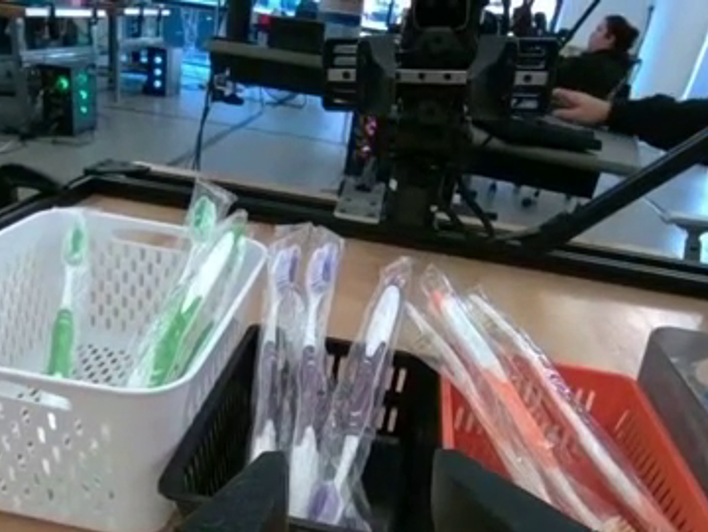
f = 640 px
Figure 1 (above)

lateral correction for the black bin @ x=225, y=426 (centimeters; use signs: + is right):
-5
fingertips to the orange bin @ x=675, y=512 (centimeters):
23
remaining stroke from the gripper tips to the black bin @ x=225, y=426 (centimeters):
18
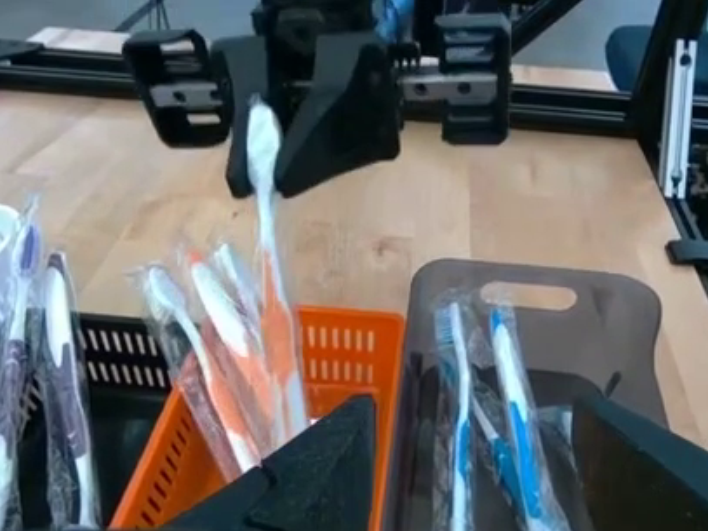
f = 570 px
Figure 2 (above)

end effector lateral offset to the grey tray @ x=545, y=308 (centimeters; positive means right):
6
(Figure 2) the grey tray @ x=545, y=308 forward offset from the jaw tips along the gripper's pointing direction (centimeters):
22
